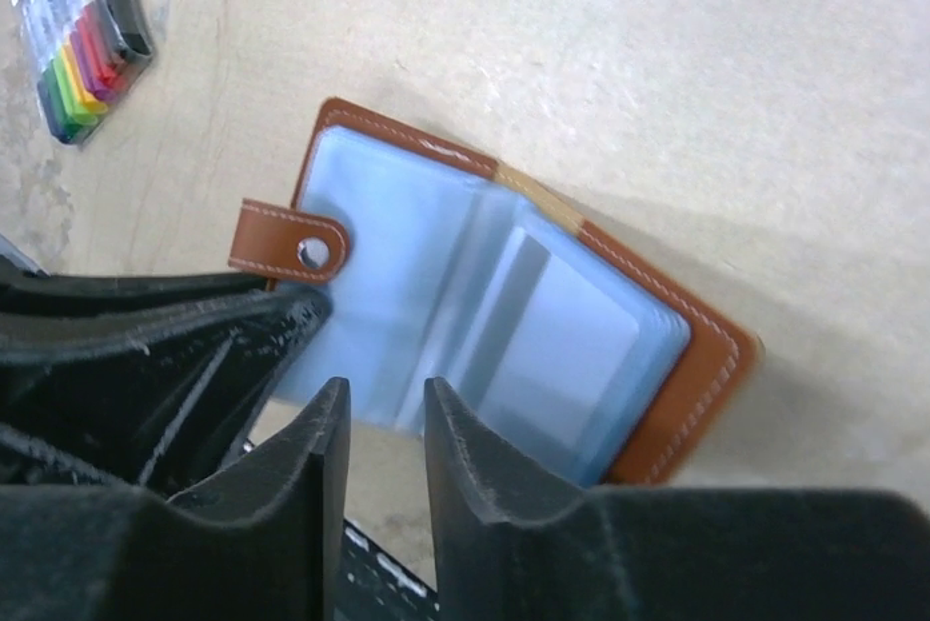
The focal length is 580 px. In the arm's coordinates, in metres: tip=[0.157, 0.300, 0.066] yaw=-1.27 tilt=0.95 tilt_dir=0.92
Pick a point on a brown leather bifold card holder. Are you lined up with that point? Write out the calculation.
Brown leather bifold card holder: pixel (493, 297)
Spot straight below the gripper: (475, 359)
Error right in the picture ~ 0.005 m
Error up in the picture ~ 0.020 m
Picture right, in the arm's axes = (cos(yaw), sin(yaw)) = (cos(-1.27), sin(-1.27)) = (0.296, -0.955)
Picture up, in the arm's axes = (-sin(yaw), cos(yaw)) = (0.955, 0.296)
Move = error right * picture right + error up * picture up = 0.005 * (0.296, -0.955) + 0.020 * (0.955, 0.296) = (0.021, 0.001) m
Target = tip + move = (0.157, 0.300) + (0.021, 0.001) = (0.178, 0.301) m
Distance to move = sqrt(0.021**2 + 0.001**2) = 0.021 m
Lined up (within 0.02 m)? 0.021 >= 0.02, so no
